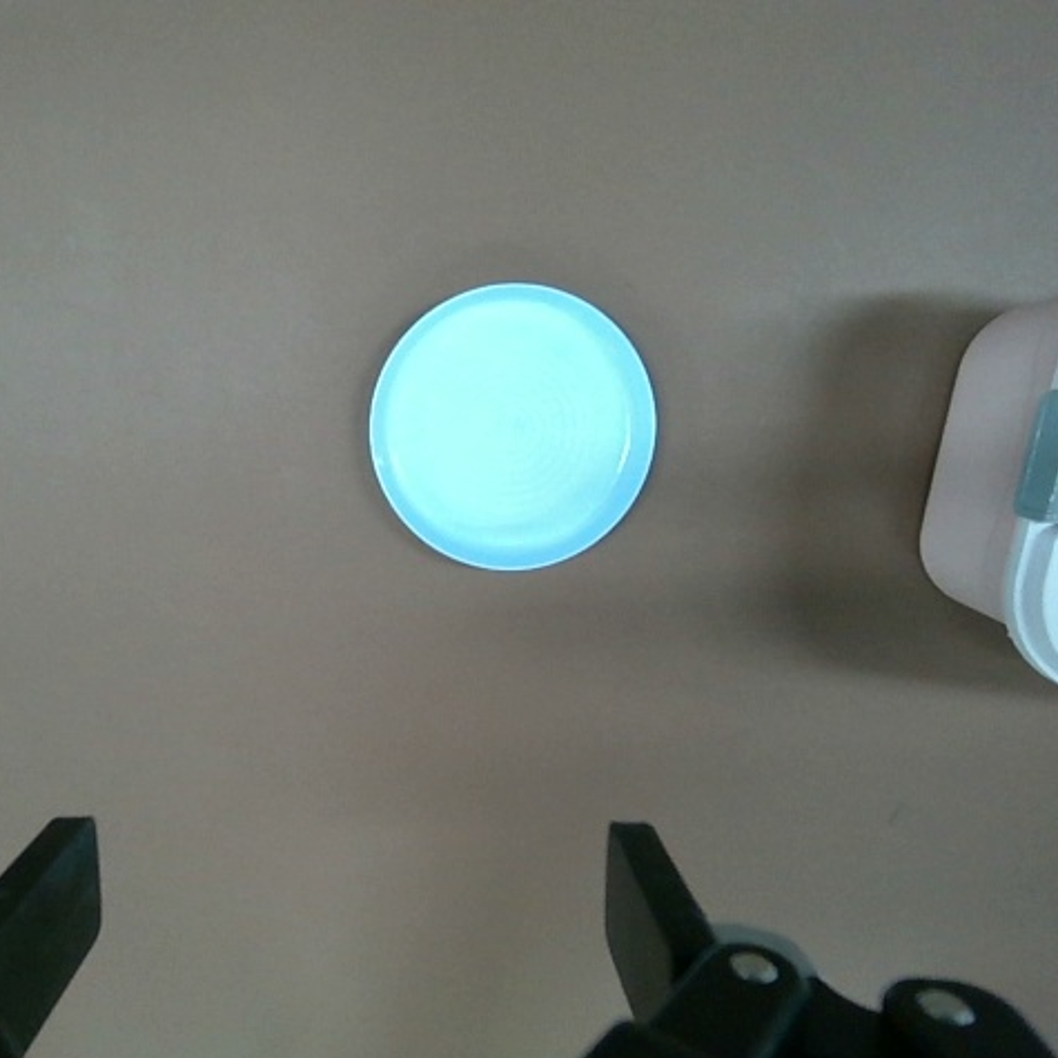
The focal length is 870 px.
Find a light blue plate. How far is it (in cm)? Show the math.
Pixel: (515, 402)
Edge pixels: (513, 283), (513, 569)
Span in the image = 569 - 283 = 286 px
Actual span ≈ 18.6 cm
Distance from the camera = focal length * actual span / span in the image = 870 * 18.6 / 286 = 56.6 cm
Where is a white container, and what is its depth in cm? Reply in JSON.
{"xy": [1014, 544], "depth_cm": 44.2}
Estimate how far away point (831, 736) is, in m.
0.610
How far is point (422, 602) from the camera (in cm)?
60.3
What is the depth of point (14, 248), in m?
0.571
